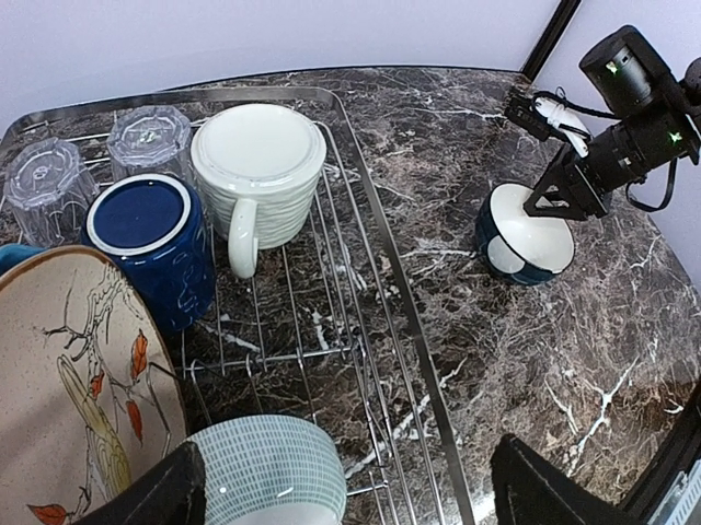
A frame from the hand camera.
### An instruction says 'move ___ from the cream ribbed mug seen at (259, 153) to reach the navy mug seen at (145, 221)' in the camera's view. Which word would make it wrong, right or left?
Right.

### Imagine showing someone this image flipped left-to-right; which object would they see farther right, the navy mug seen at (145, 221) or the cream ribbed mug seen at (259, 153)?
The navy mug.

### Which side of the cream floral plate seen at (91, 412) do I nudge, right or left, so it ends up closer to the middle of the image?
Left.

